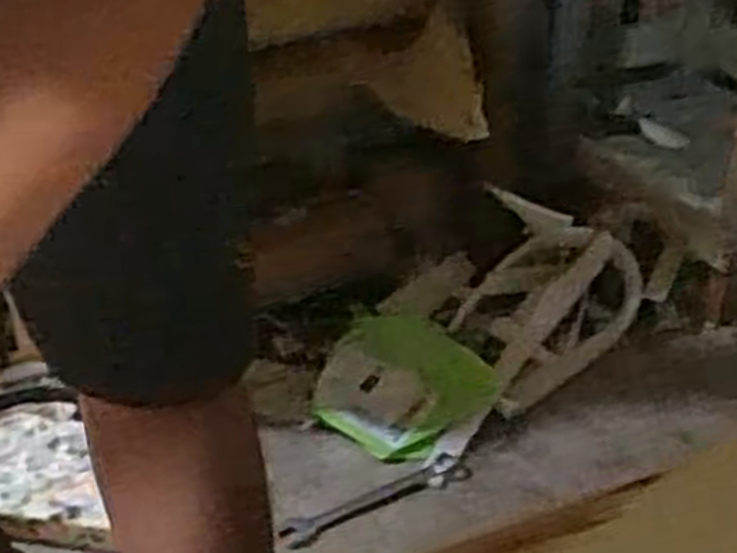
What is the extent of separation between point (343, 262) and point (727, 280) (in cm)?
50.4

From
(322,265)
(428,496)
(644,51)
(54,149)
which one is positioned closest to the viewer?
(54,149)

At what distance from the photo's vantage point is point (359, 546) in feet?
3.782

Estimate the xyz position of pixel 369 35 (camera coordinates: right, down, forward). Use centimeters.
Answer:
(0.2, -28.5, 132.5)

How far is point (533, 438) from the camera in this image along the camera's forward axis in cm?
130.4

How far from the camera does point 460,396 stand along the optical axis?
1.264 metres

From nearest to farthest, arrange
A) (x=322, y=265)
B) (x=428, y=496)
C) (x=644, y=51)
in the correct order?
(x=428, y=496)
(x=322, y=265)
(x=644, y=51)

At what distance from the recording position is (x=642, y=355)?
136.6cm

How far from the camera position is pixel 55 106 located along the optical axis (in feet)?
0.927

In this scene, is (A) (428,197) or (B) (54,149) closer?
(B) (54,149)

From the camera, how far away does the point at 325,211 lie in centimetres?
137.5

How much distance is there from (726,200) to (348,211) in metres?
0.521

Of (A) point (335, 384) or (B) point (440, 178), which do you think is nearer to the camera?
(A) point (335, 384)

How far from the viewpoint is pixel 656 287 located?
1.390 metres

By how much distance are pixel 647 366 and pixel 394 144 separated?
0.434 metres

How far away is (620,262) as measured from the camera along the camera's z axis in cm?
138.4

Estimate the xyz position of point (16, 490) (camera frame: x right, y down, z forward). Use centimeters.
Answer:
(-36.7, 22.3, 111.8)

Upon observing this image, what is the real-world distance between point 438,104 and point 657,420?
438 mm

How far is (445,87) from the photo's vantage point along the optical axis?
1.244m

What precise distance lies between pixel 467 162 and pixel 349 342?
30.2 cm

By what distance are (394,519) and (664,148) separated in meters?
0.825

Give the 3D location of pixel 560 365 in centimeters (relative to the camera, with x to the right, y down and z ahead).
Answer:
(24.5, 11.3, 136.1)
